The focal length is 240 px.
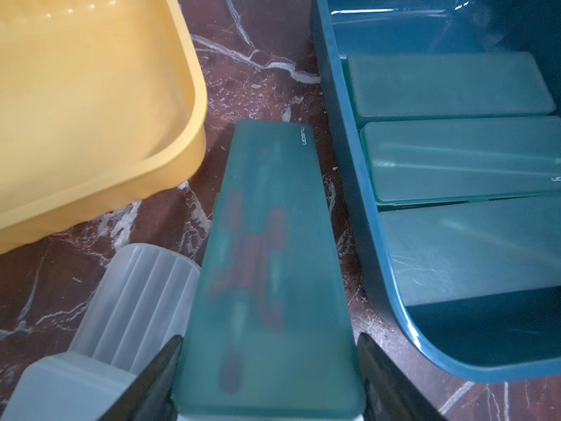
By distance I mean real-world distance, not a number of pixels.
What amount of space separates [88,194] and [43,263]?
0.359 feet

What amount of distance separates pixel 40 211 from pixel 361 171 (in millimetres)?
195

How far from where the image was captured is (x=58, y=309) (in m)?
0.179

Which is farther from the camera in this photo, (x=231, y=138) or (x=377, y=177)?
(x=231, y=138)

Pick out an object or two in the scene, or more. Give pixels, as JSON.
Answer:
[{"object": "frosted case", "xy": [270, 267]}]

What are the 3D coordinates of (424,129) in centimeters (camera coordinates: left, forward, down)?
(-12.8, 21.7, -6.8)

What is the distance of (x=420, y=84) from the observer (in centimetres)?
22.9

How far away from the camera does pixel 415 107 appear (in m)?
0.221

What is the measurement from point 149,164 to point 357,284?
18.5 centimetres

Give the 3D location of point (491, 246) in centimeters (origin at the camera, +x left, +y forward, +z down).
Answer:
(-16.7, 19.6, 2.7)

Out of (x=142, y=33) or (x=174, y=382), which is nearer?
(x=174, y=382)

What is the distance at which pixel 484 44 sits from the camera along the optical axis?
283 millimetres

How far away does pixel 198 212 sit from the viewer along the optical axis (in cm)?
21.0

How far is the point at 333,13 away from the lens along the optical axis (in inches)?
10.70

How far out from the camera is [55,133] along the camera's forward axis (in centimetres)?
20.8

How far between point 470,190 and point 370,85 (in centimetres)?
12.2

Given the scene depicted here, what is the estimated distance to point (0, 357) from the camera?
0.168m

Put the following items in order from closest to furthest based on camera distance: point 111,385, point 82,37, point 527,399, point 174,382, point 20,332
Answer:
point 174,382 → point 111,385 → point 20,332 → point 527,399 → point 82,37
